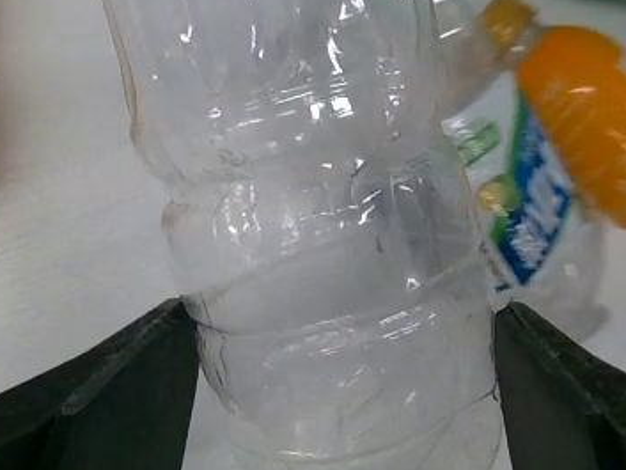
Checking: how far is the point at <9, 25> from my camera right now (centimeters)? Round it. 27 cm
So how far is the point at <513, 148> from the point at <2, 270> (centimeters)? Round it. 19 cm
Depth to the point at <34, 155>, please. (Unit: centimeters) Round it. 27 cm
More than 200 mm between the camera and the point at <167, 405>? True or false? False
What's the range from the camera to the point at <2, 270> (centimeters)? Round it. 26 cm
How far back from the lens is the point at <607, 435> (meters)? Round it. 0.08 m
